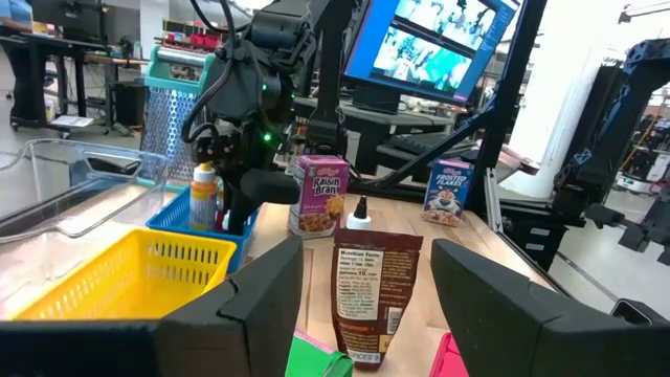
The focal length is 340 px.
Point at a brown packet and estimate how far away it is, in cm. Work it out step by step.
Pixel: (375, 256)
Endpoints: (331, 296), (407, 305)
Size in pixels = sqrt((407 - 331)**2 + (305 - 296)**2) = 77 px
Actual size ~ 6.8 cm
Depth = focal length * actual size / size in pixels = 340 * 6.8 / 77 = 30.0 cm
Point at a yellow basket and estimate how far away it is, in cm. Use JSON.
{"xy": [157, 270], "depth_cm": 36.2}
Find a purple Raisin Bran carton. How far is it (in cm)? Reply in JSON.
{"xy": [319, 172], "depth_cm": 52.9}
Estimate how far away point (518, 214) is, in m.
0.875
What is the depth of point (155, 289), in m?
0.358
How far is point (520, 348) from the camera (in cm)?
6.4
